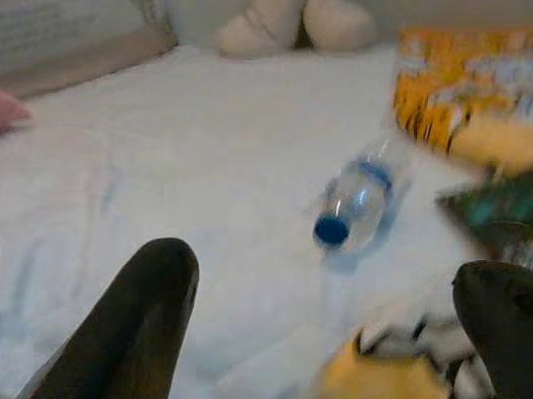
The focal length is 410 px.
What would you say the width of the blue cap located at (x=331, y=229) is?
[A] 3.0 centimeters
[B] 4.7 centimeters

A

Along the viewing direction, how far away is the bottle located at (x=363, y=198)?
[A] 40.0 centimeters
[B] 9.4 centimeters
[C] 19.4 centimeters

A

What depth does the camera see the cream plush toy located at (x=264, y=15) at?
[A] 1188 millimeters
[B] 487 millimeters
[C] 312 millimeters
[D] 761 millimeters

A

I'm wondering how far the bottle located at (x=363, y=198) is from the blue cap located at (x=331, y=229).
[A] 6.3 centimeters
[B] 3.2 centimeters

A

